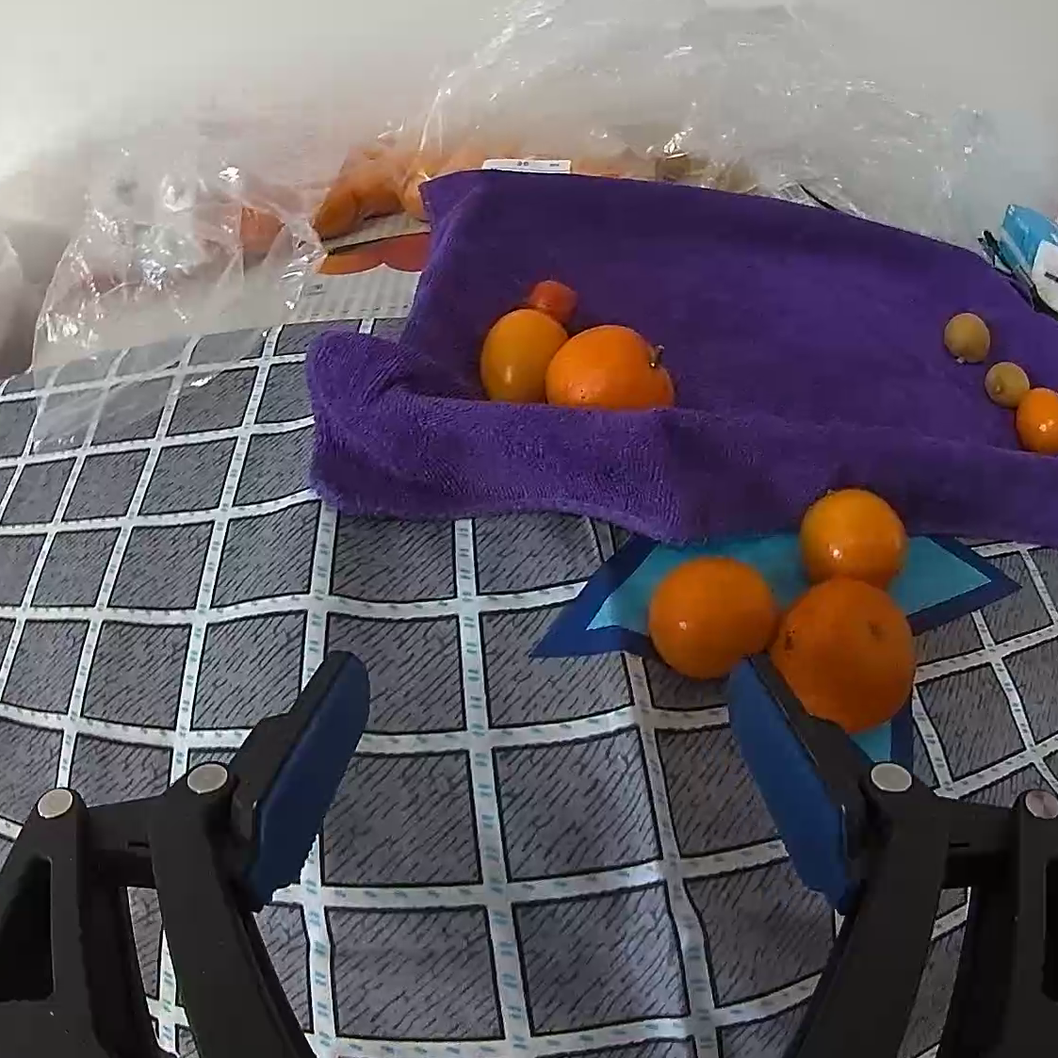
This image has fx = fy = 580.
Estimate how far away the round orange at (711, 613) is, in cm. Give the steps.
Physical span ≈ 3.2 cm
Endpoints: (656, 648), (764, 580)
Span in pixels = sqrt((764 - 656)^2 + (648 - 580)^2) = 128 px
Depth = focal length * physical span / span in pixels = 580 * 3.2 / 128 = 14.5 cm
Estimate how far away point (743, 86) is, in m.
0.316
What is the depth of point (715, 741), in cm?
13.3
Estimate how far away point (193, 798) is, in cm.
6.3
